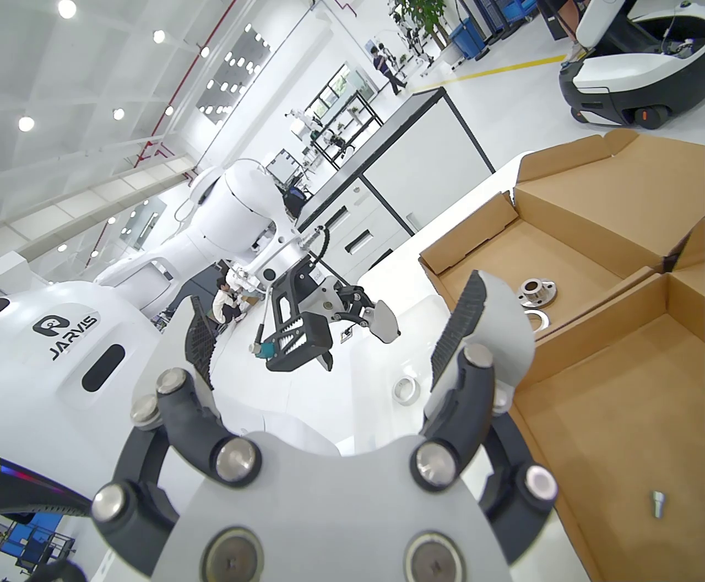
what is distance between the flange at 533,290 and the point at 253,175
1) 0.7 ft 2) 0.5 ft 3) 1.0 ft 4) 1.4 ft
4
Based on this photo, what's the distance between the point at 277,420 and the point at 231,118?
1) 40.8 ft 2) 22.1 ft
2
Give me the range from the camera to the point at 283,46.
1) 9.3 ft 2) 29.6 ft 3) 16.6 ft 4) 52.7 ft
3
Would you say the flange at 533,290 sits under 0.6 ft away from the camera?
1) Yes 2) No
2
Is the point at 253,175 more distant from the camera than 0.7 ft?
1) No 2) Yes
2
